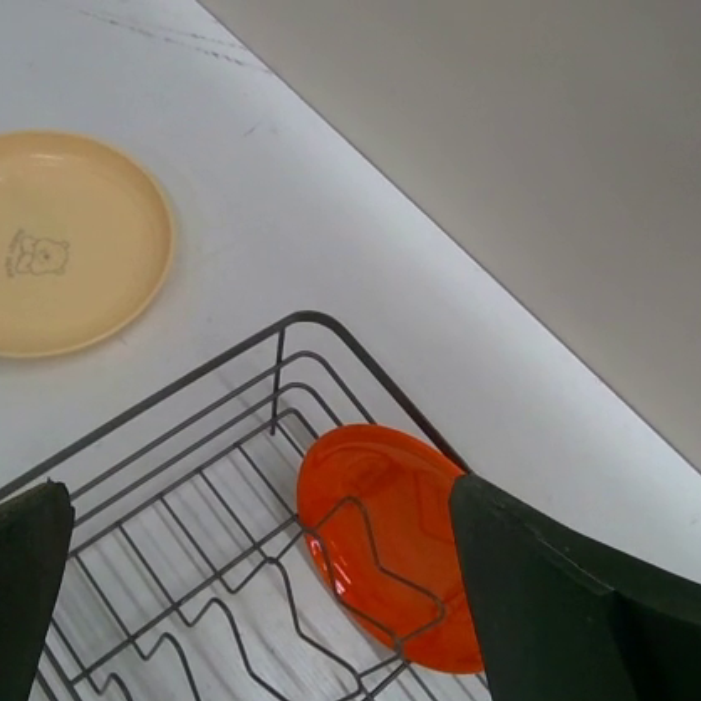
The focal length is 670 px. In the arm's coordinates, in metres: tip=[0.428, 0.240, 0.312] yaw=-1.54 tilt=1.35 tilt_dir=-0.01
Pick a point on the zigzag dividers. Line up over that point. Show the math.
Zigzag dividers: pixel (185, 658)
Where the gripper would land: (203, 652)
Error right in the picture ≈ -0.011 m
Error up in the picture ≈ -0.004 m
Picture right, in the arm's axes = (cos(yaw), sin(yaw)) = (cos(-1.54), sin(-1.54)) = (0.031, -1.000)
Picture up, in the arm's axes = (-sin(yaw), cos(yaw)) = (1.000, 0.031)
Move = error right × picture right + error up × picture up = -0.011 × (0.031, -1.000) + (-0.004) × (1.000, 0.031) = (-0.004, 0.011) m
Target = tip + move = (0.428, 0.240) + (-0.004, 0.011) = (0.424, 0.251) m
Length of the move = √((-0.004)² + 0.011²) = 0.012 m
Lined up before moving (within 0.02 m)? 0.012 < 0.02, so yes
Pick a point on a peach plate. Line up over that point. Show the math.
Peach plate: pixel (29, 244)
Where the gripper would land: (203, 652)
Error right in the picture ≈ -0.144 m
Error up in the picture ≈ 0.286 m
Picture right, in the arm's axes = (cos(yaw), sin(yaw)) = (cos(-1.54), sin(-1.54)) = (0.031, -1.000)
Picture up, in the arm's axes = (-sin(yaw), cos(yaw)) = (1.000, 0.031)
Move = error right × picture right + error up × picture up = -0.144 × (0.031, -1.000) + 0.286 × (1.000, 0.031) = (0.282, 0.153) m
Target = tip + move = (0.428, 0.240) + (0.282, 0.153) = (0.710, 0.393) m
Length of the move = √(0.282² + 0.153²) = 0.321 m
Lined up before moving (within 0.02 m)? 0.321 ≥ 0.02, so no
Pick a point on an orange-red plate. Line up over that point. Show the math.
Orange-red plate: pixel (389, 537)
Where the gripper would land: (203, 652)
Error right in the picture ≈ 0.096 m
Error up in the picture ≈ 0.051 m
Picture right, in the arm's axes = (cos(yaw), sin(yaw)) = (cos(-1.54), sin(-1.54)) = (0.031, -1.000)
Picture up, in the arm's axes = (-sin(yaw), cos(yaw)) = (1.000, 0.031)
Move = error right × picture right + error up × picture up = 0.096 × (0.031, -1.000) + 0.051 × (1.000, 0.031) = (0.054, -0.094) m
Target = tip + move = (0.428, 0.240) + (0.054, -0.094) = (0.482, 0.146) m
Length of the move = √(0.054² + (-0.094)²) = 0.108 m
Lined up before moving (within 0.02 m)? 0.108 ≥ 0.02, so no
